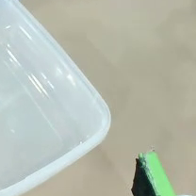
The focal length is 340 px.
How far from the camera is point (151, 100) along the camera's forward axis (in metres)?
0.62

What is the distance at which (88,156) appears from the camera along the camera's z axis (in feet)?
1.77

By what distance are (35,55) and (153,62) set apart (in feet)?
0.79

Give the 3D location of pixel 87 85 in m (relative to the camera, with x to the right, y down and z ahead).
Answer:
(-0.014, -0.017, 0.463)

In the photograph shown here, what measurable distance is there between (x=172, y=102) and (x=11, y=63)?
0.30m

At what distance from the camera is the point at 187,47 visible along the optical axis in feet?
2.29

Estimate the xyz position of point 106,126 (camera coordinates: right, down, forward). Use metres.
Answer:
(0.012, 0.037, 0.443)

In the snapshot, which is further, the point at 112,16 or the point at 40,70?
the point at 112,16

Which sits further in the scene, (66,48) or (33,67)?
(66,48)

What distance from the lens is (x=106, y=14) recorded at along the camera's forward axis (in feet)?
2.32

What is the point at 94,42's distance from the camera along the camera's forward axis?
0.66 metres

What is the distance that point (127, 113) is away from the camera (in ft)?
1.95

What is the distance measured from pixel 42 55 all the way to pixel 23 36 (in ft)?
0.19

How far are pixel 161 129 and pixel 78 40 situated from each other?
9.19 inches

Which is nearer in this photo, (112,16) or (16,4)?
(16,4)

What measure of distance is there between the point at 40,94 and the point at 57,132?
7.5 cm

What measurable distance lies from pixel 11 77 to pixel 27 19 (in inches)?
4.66

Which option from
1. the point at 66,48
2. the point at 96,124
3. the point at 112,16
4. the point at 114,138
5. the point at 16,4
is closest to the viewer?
the point at 96,124

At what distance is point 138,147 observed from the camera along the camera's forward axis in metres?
0.56

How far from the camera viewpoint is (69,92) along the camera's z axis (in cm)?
50.6

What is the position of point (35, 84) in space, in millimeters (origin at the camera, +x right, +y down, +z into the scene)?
(-107, -23, 582)

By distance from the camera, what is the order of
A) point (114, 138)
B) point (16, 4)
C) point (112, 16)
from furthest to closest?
point (112, 16) > point (114, 138) > point (16, 4)

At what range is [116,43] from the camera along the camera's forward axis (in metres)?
0.67
